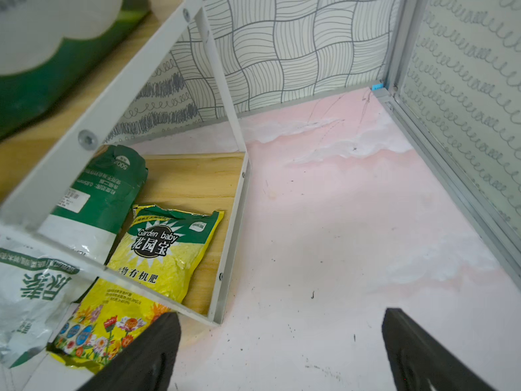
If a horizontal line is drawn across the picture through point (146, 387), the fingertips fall above it.
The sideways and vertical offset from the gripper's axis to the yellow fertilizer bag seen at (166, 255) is 0.11 meters left and 0.06 meters down.
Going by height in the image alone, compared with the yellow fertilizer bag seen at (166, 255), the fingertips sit lower.
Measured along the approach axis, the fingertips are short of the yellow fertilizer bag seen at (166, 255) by 0.11 meters.
